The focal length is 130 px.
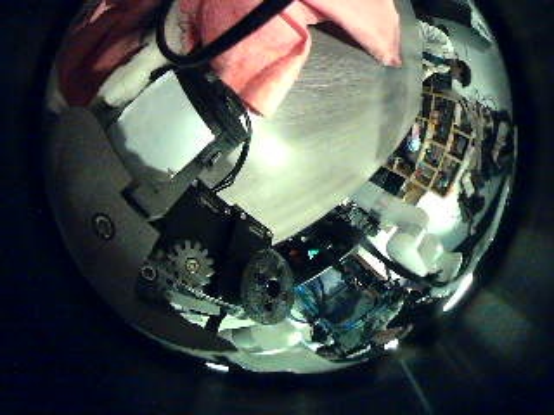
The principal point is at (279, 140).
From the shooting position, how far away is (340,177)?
21.7 centimetres

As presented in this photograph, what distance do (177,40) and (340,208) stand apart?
59.2 cm

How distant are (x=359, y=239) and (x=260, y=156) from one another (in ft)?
1.599

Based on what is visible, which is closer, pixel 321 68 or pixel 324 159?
pixel 321 68

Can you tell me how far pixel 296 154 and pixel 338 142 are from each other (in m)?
0.072

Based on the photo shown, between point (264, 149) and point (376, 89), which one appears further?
point (376, 89)

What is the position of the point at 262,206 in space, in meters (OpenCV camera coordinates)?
(-0.021, 0.085, 0.156)

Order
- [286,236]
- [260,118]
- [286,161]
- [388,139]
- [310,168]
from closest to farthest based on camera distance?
[260,118]
[286,161]
[310,168]
[286,236]
[388,139]

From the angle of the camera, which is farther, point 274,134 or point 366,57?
point 366,57

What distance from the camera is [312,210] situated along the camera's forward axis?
0.214 meters

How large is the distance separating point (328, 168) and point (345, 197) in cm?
14.0

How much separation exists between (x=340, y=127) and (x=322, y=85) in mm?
66

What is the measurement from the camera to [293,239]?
384 millimetres

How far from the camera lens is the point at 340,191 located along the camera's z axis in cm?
23.8

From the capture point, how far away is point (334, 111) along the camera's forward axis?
15.7cm

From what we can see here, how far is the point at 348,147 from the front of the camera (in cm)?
19.8

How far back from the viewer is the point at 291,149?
0.477ft

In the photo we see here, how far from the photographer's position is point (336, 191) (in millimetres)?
230

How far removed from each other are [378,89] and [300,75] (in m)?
0.177

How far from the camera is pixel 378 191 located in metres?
0.340

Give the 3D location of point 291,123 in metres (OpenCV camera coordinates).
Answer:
(0.013, -0.017, 0.134)

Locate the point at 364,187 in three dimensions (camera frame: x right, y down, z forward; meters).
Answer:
(0.282, 0.158, 0.370)

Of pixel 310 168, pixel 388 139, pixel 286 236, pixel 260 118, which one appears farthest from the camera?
pixel 388 139
